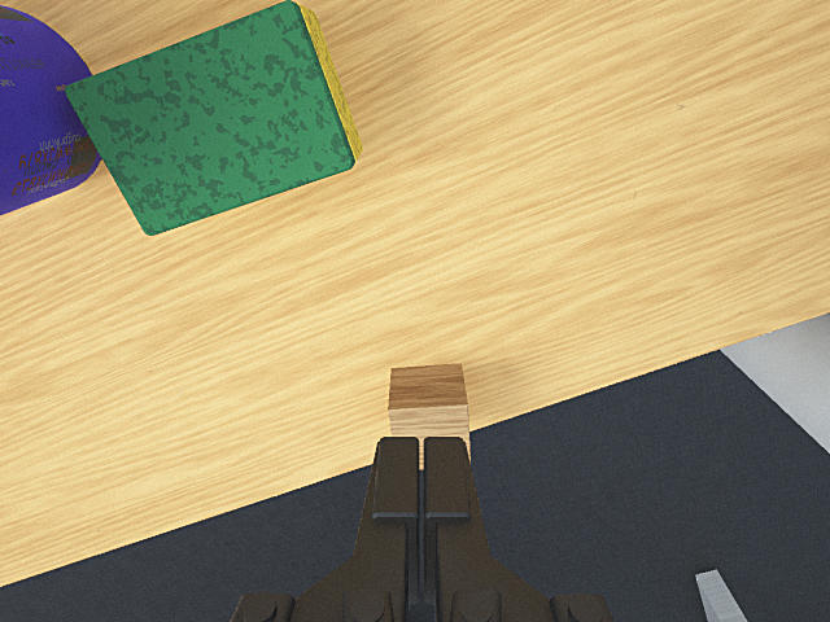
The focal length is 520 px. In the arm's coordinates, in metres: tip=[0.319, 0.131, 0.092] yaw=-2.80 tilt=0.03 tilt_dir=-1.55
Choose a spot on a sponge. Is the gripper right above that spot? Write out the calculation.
Sponge: pixel (221, 118)
Going straight down, the gripper lands at: (417, 248)
Gap right in the image ≈ -0.070 m
Gap up in the image ≈ 0.063 m
Image right, in the arm's axes = (cos(yaw), sin(yaw)) = (cos(-2.80), sin(-2.80)) = (-0.942, -0.335)
Image up, in the arm's axes = (-sin(yaw), cos(yaw)) = (0.335, -0.942)
Move = gap right · image right + gap up · image up = -0.070 · (-0.942, -0.335) + 0.063 · (0.335, -0.942) = (0.087, -0.036) m
New position = tip + move = (0.319, 0.131) + (0.087, -0.036) = (0.406, 0.095) m
Length of the move = √(0.087² + (-0.036)²) = 0.094 m
Lined up (within 0.02 m)? 0.094 ≥ 0.02, so no
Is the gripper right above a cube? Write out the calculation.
Cube: pixel (428, 403)
Going straight down, the gripper lands at: (417, 248)
Gap right in the image ≈ 0.004 m
Gap up in the image ≈ -0.065 m
Image right, in the arm's axes = (cos(yaw), sin(yaw)) = (cos(-2.80), sin(-2.80)) = (-0.942, -0.335)
Image up, in the arm's axes = (-sin(yaw), cos(yaw)) = (0.335, -0.942)
Move = gap right · image right + gap up · image up = 0.004 · (-0.942, -0.335) + (-0.065) · (0.335, -0.942) = (-0.026, 0.060) m
New position = tip + move = (0.319, 0.131) + (-0.026, 0.060) = (0.293, 0.191) m
Length of the move = √((-0.026)² + 0.060²) = 0.065 m
Lined up (within 0.02 m)? 0.065 ≥ 0.02, so no
